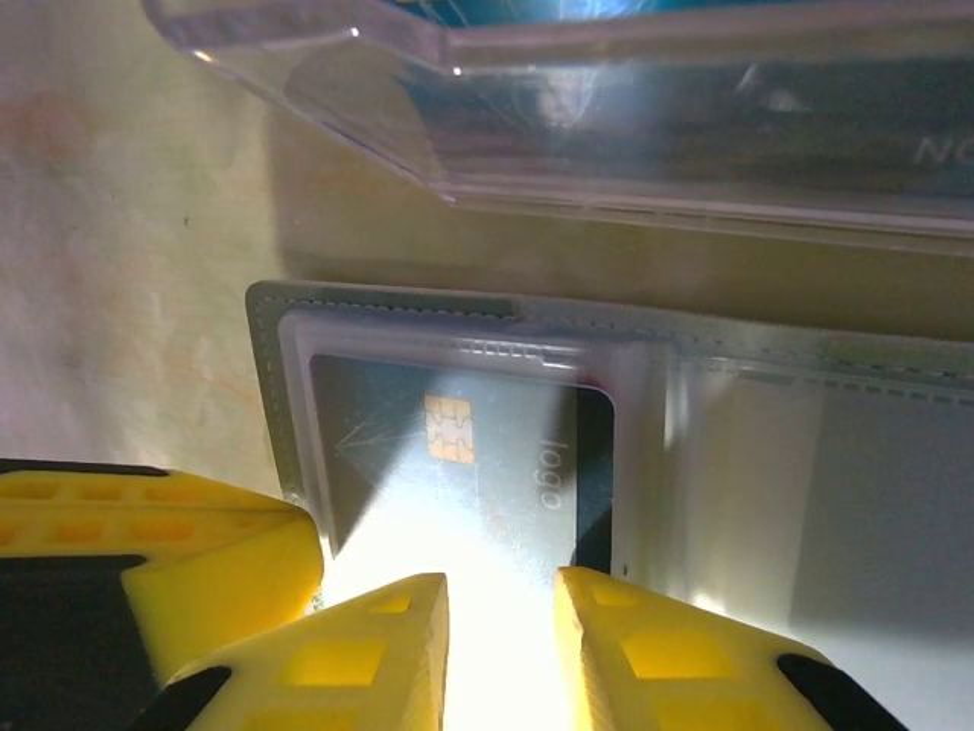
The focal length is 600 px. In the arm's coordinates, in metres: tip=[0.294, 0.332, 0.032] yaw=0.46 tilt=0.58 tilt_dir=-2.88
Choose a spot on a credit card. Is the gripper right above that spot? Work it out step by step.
Credit card: at (458, 448)
Where the gripper would land: (517, 581)
Gap right in the image ≈ -0.010 m
Gap up in the image ≈ 0.022 m
Image right, in the arm's axes = (cos(yaw), sin(yaw)) = (cos(0.46), sin(0.46)) = (0.896, 0.444)
Image up, in the arm's axes = (-sin(yaw), cos(yaw)) = (-0.444, 0.896)
Move = gap right × image right + gap up × image up = -0.010 × (0.896, 0.444) + 0.022 × (-0.444, 0.896) = (-0.019, 0.015) m
Target = tip + move = (0.294, 0.332) + (-0.019, 0.015) = (0.275, 0.347) m
Distance to move = √((-0.019)² + 0.015²) = 0.024 m
Lined up (within 0.02 m)? 0.024 ≥ 0.02, so no
